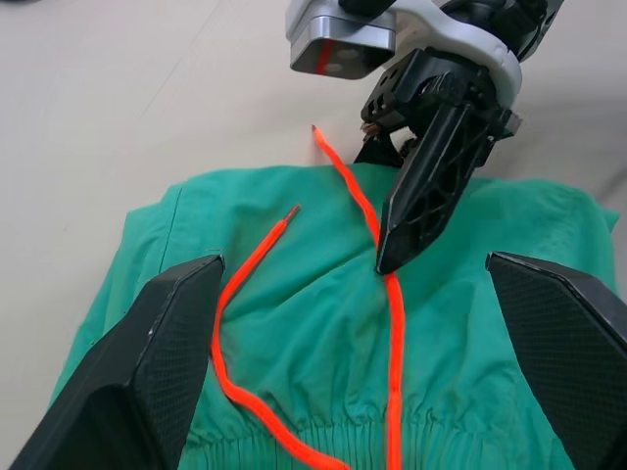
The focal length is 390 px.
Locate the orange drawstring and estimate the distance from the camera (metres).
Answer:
(396, 324), 0.161 metres

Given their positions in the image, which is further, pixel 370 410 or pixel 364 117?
pixel 364 117

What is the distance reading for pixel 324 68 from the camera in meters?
0.182

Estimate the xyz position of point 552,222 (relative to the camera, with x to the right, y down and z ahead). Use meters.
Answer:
(0.115, -0.005, 0.183)

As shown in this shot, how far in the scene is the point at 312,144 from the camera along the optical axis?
0.870 feet

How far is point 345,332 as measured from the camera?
0.164 meters

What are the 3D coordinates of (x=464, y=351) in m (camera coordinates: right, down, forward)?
(0.059, 0.045, 0.148)

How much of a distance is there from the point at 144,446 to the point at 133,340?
17 mm

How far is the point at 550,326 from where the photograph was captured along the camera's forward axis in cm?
7.5

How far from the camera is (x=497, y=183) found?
18.9cm

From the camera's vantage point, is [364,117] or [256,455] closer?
[256,455]

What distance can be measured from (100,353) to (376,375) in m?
0.119

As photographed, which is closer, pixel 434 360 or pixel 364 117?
pixel 434 360

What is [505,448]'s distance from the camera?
140 millimetres

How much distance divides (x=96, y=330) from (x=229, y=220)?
0.303ft

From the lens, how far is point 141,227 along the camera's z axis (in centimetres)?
21.3

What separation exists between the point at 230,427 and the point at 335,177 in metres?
0.139

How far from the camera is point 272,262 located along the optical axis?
7.53 inches
